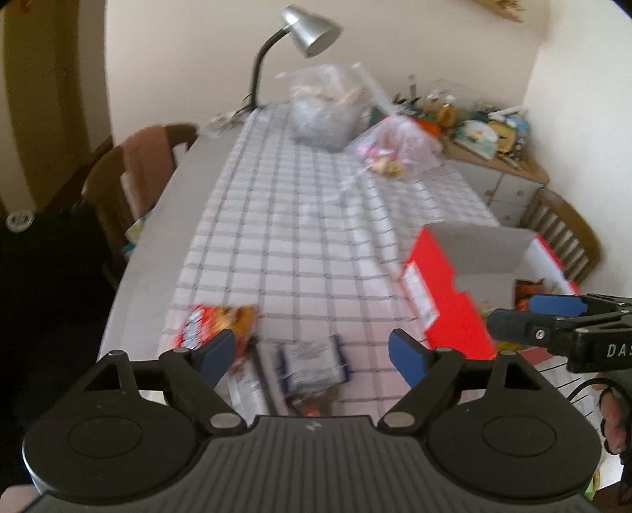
The actual distance between the spot at pixel column 337, row 290 and the spot at pixel column 301, row 334 is close to 0.093 metres.
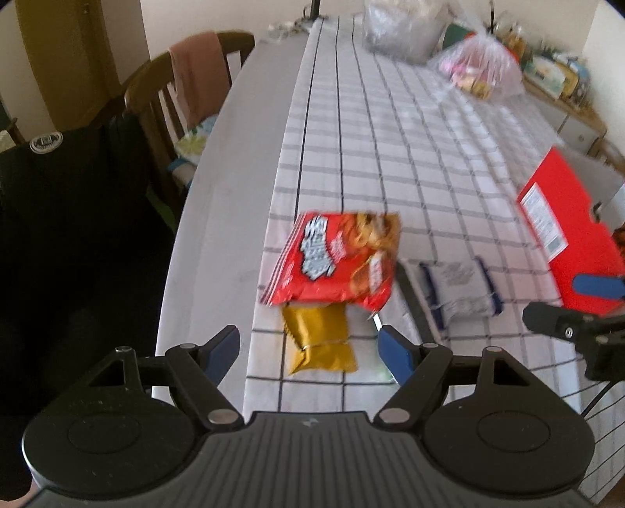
The actual distance between the spot at pixel column 455, row 151 and the spot at pixel column 479, row 153 is close to 0.043 metres.
